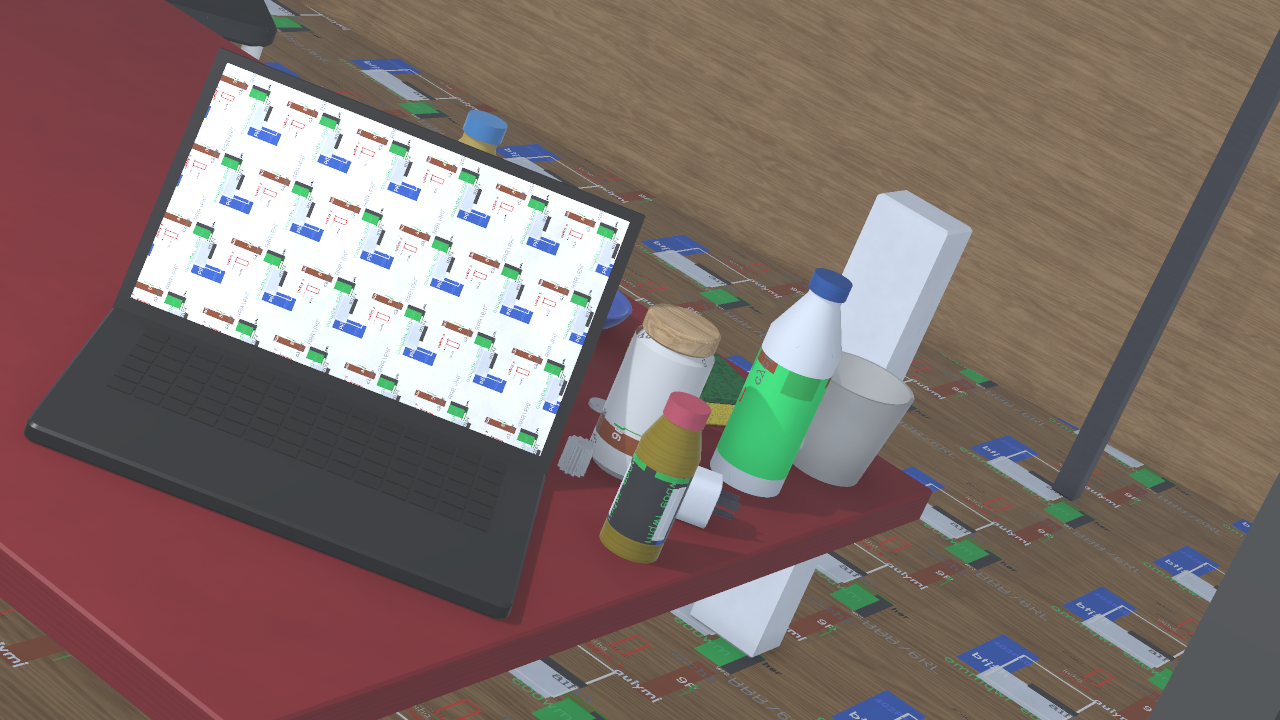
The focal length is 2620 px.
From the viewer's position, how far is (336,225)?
183.1 cm

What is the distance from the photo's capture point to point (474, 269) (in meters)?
1.839

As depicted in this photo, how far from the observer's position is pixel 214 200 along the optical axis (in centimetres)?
182.3

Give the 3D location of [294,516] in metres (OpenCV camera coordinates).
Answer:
(-0.215, 0.097, 1.631)

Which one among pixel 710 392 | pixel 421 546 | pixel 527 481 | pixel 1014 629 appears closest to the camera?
pixel 421 546

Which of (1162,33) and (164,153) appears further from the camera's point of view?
(1162,33)

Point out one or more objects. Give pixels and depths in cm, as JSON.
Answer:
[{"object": "gear", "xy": [576, 456], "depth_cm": 186.9}, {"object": "laptop", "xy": [348, 335], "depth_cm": 182.4}]

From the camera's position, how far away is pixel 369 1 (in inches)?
206.96

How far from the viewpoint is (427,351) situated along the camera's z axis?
72.01 inches

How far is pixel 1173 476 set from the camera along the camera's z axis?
4.728m

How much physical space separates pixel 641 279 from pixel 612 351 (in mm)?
2501

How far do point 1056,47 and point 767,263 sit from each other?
2.258 ft

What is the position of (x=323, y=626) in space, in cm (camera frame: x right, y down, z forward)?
(-18.7, 15.7, 154.8)

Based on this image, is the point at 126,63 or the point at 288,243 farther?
the point at 126,63

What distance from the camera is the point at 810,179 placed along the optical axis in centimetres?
492.2

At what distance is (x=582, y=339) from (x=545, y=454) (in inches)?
3.35

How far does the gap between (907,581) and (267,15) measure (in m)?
1.241

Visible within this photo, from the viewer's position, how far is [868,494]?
2052 mm
